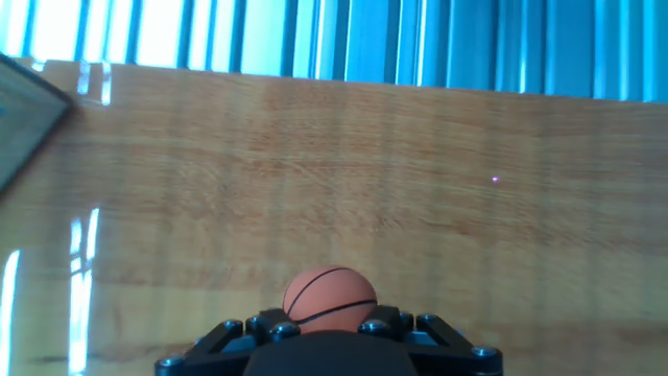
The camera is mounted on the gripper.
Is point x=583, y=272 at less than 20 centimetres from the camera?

no

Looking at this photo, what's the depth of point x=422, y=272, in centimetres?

34.9 centimetres

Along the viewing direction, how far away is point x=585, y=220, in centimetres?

35.5 centimetres

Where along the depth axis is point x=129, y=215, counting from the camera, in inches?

13.8 inches

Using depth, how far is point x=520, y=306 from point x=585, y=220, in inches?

3.2 inches

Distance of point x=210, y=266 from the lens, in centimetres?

34.7 centimetres

